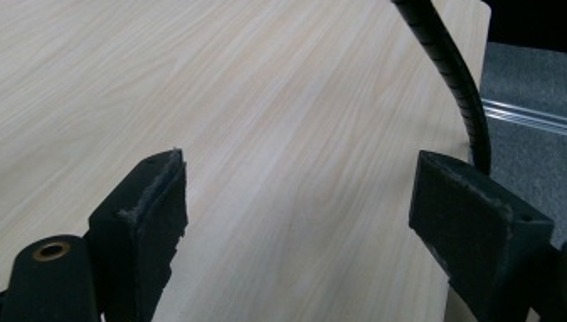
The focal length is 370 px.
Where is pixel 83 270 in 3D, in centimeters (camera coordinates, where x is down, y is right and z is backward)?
(1.8, -3.4, -6.0)

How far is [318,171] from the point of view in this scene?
22.3cm

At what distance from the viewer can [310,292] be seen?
0.173 meters

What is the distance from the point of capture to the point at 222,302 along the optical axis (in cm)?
17.0

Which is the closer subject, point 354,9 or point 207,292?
point 207,292

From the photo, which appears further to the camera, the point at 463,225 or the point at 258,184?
the point at 258,184

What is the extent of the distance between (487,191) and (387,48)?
0.259 m

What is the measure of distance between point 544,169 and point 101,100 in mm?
1187

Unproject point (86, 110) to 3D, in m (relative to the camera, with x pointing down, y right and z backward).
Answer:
(-0.038, -0.147, -0.265)

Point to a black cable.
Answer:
(433, 42)

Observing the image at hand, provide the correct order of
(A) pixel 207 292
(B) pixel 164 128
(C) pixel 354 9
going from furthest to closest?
(C) pixel 354 9 → (B) pixel 164 128 → (A) pixel 207 292

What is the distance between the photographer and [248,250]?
188 mm

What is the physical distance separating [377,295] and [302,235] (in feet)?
0.153

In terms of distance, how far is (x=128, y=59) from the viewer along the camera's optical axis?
1.017 ft

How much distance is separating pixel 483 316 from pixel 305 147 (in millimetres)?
166

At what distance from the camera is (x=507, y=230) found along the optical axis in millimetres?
72

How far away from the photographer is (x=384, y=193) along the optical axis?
21.1 cm

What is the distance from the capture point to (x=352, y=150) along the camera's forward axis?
0.765 feet
